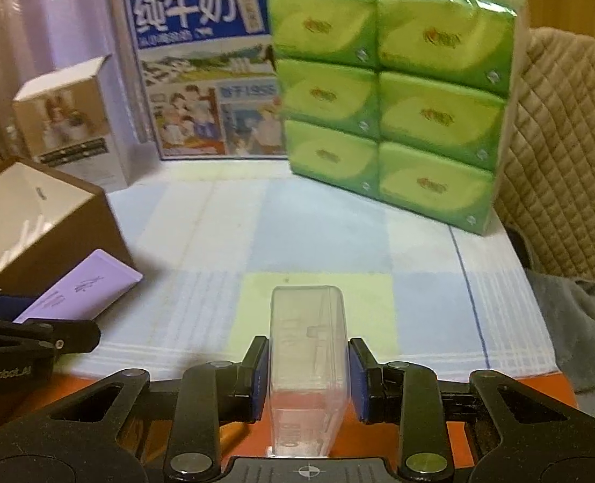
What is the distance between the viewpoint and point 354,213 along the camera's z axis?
1.527 feet

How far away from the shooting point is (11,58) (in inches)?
49.31

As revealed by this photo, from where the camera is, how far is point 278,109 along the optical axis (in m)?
0.52

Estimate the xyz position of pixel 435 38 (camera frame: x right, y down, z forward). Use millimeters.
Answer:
(123, -184, 314)

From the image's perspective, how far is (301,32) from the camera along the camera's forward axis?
389 millimetres

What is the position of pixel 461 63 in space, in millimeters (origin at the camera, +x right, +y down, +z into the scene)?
(146, -161, 315)

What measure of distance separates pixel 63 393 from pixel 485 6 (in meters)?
0.51

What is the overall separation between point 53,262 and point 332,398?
29.2 cm

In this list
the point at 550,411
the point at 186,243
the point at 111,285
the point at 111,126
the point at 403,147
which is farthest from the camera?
the point at 111,126

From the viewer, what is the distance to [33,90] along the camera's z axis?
43.6 centimetres

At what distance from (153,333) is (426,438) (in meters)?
0.34

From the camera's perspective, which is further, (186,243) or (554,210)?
(554,210)

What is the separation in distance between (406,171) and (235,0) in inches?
11.59

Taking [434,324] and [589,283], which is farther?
[589,283]

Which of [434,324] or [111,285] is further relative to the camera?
[434,324]

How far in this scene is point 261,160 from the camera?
1.890 feet

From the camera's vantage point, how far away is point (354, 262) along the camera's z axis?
0.41 m

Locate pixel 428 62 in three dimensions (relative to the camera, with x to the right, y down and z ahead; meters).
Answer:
(0.121, -0.167, 0.333)

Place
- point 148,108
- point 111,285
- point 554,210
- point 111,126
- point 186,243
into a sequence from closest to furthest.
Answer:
point 111,285, point 186,243, point 111,126, point 148,108, point 554,210

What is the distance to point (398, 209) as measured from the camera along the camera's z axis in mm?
465

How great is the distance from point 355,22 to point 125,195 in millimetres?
389

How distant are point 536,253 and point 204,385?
28.94 inches

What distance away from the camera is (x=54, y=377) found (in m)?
0.32
